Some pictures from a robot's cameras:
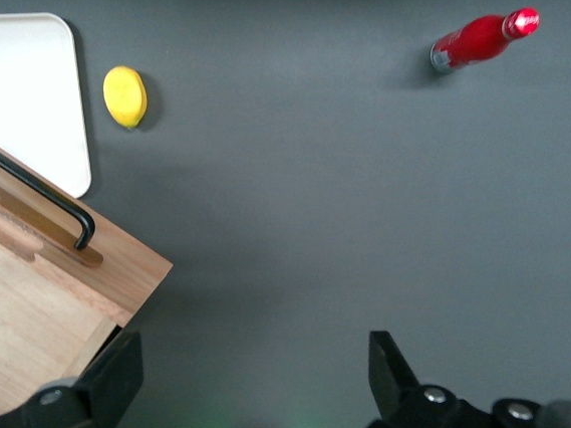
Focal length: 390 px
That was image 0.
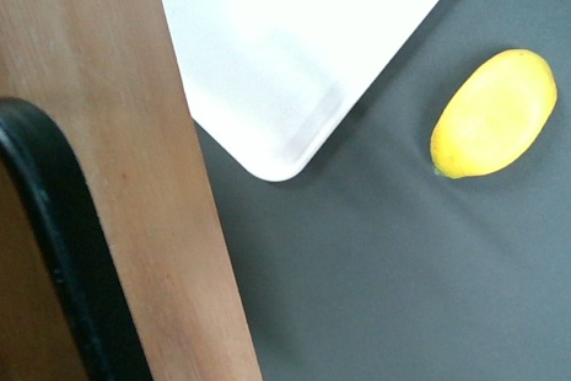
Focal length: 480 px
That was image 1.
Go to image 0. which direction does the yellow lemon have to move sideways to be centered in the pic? right
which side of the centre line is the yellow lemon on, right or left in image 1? right
